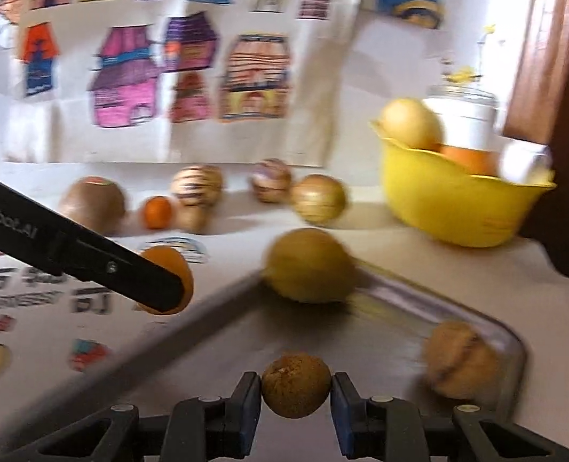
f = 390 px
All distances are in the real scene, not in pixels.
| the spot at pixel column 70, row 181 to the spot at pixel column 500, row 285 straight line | 0.471 meters. |
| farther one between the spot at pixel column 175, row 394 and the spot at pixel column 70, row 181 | The spot at pixel column 70, row 181. |
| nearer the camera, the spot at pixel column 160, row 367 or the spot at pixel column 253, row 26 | The spot at pixel column 160, row 367. |
